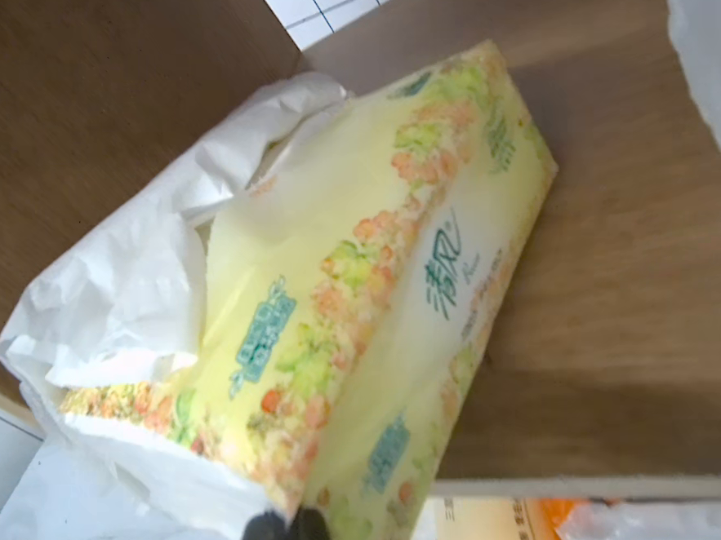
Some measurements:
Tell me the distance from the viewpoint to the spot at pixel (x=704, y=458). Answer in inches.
4.8
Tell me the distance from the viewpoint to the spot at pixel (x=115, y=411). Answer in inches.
4.5
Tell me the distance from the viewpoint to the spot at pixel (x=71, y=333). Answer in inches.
4.8
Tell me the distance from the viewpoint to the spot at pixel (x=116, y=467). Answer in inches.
5.0
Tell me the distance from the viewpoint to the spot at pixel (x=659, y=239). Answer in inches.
6.1
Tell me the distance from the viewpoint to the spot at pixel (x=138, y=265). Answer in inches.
4.9
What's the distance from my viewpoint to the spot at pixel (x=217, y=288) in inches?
4.7
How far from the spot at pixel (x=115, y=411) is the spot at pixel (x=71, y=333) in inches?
0.9
